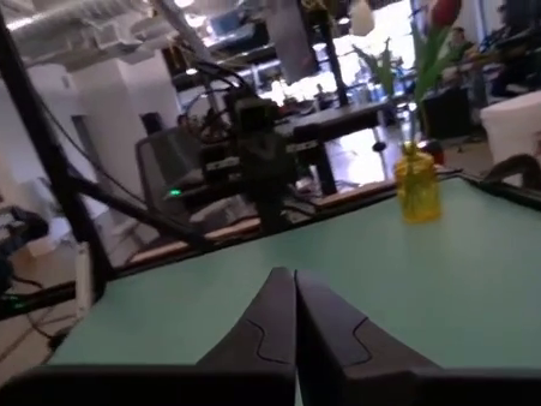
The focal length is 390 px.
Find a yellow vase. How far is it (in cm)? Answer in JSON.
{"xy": [416, 184], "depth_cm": 61.6}
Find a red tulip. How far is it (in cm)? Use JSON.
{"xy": [443, 18], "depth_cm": 51.1}
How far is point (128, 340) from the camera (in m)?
0.54
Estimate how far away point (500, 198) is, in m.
0.62
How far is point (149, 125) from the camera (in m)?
5.32
